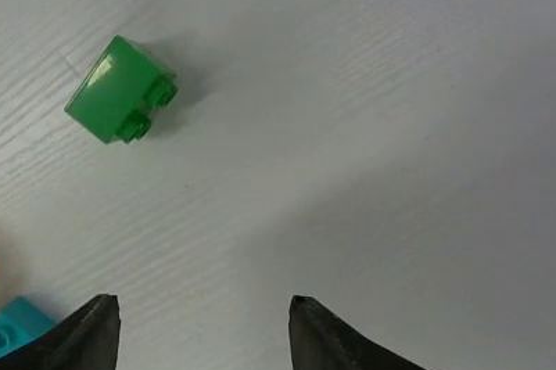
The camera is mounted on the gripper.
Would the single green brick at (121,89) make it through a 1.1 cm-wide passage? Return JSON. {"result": false}
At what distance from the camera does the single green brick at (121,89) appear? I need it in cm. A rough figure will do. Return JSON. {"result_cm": 18}
